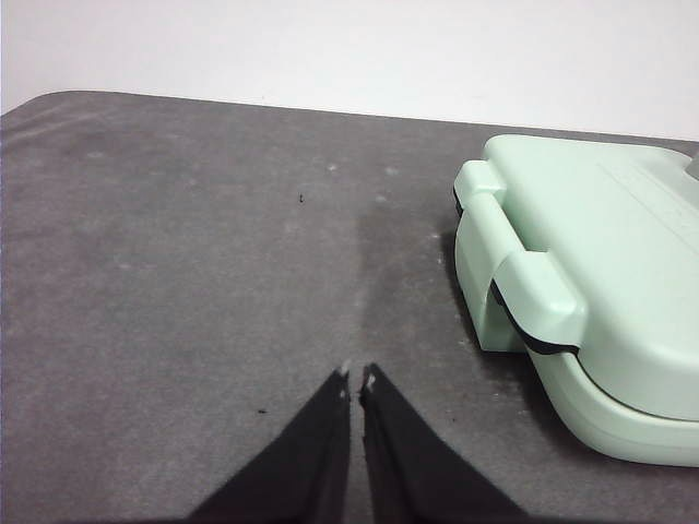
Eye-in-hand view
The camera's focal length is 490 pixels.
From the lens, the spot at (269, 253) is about 37.7 centimeters away.
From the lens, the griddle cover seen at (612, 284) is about 22.3 centimeters away.
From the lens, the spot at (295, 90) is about 68.1 centimeters away.
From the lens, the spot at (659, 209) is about 29.2 centimeters away.
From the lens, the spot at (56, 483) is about 21.5 centimeters away.
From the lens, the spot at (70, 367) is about 26.8 centimeters away.
